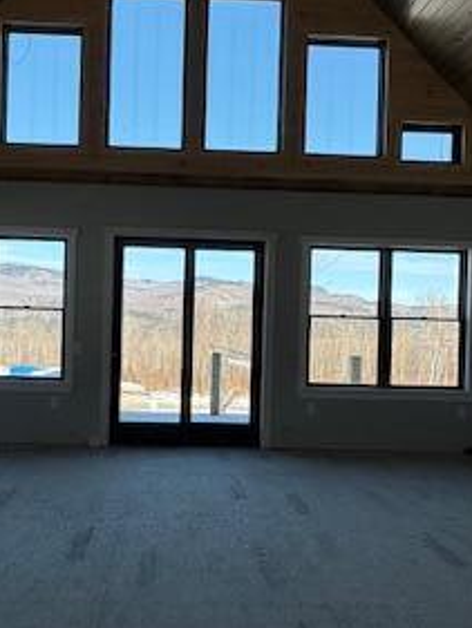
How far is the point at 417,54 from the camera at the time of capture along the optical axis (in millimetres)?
8030

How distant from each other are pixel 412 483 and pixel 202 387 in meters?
2.45

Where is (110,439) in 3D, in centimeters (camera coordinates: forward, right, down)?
(798, -136, 135)

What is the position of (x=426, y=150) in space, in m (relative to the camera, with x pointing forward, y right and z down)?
(8.20, 2.00, -1.74)

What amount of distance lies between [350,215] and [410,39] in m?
1.90

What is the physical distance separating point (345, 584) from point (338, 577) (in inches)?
4.0

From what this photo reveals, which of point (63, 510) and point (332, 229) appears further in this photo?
point (332, 229)

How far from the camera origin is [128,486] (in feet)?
20.5

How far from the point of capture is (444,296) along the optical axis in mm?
8541

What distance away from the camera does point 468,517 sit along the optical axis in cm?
582

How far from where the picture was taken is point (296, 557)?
4671mm

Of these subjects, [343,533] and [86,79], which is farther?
[86,79]

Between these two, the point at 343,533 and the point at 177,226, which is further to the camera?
the point at 177,226

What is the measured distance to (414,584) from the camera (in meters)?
4.31

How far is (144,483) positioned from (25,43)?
471cm

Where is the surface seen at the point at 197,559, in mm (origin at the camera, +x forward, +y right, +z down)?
(4548, -241, 1492)

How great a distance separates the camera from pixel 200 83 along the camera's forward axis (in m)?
7.90

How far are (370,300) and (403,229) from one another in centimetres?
85

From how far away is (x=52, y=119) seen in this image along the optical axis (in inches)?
305

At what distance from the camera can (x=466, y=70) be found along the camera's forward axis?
25.0 ft

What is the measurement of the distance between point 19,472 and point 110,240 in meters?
2.66
